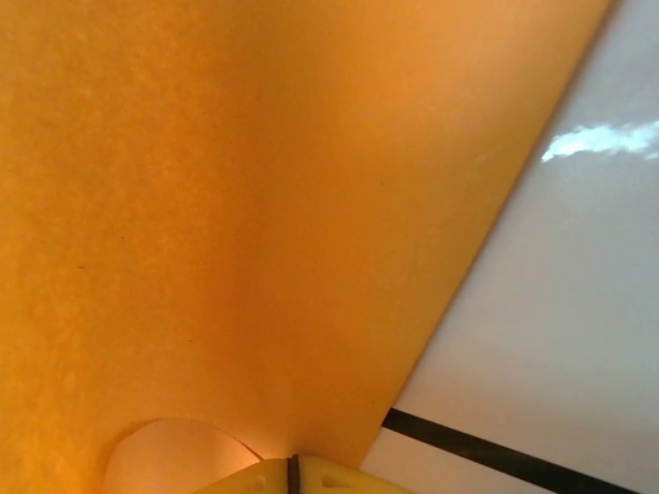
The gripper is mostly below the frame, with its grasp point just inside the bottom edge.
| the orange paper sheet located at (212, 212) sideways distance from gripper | 1.3 cm to the left |
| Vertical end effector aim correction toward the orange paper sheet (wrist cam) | up |
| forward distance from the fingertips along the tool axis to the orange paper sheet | 0.8 cm |
